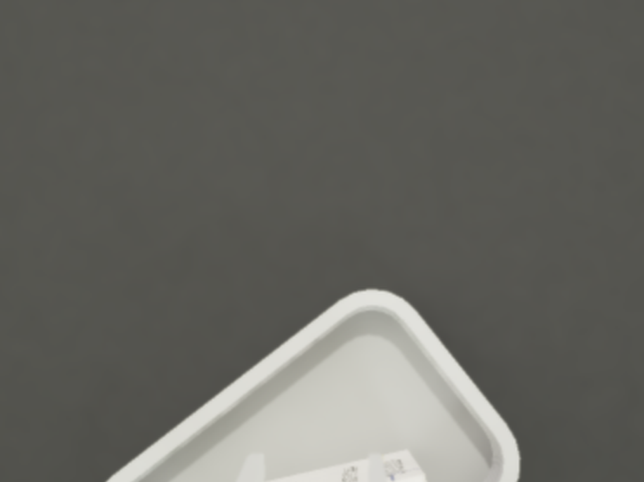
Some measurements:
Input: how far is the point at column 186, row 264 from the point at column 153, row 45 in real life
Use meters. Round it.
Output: 0.09 m
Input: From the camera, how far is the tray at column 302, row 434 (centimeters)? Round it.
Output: 22 cm
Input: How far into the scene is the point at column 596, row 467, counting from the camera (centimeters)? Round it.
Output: 21 cm
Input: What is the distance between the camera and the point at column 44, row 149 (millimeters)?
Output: 251 mm
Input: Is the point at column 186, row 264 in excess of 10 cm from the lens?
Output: yes
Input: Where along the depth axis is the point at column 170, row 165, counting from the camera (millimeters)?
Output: 247 mm
